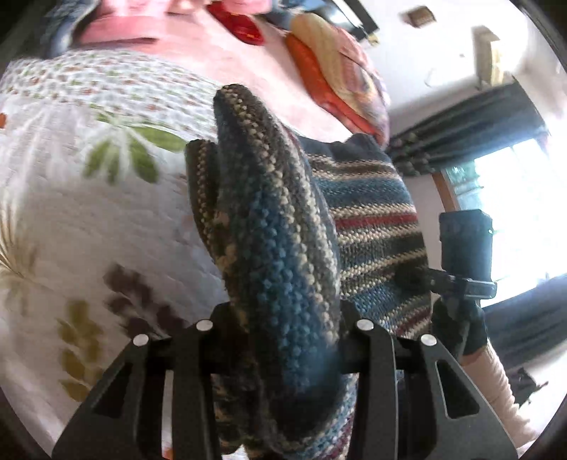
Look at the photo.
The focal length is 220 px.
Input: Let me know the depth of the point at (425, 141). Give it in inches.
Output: Maybe 81.6in.
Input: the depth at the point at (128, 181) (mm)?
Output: Depth: 164mm.
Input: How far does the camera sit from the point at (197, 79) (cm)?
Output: Somewhere near 27.5cm.
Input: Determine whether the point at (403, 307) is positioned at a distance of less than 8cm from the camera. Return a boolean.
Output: false
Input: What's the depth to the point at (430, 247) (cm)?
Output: It's 202.9cm away.
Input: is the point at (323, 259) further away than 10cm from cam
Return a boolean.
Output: false
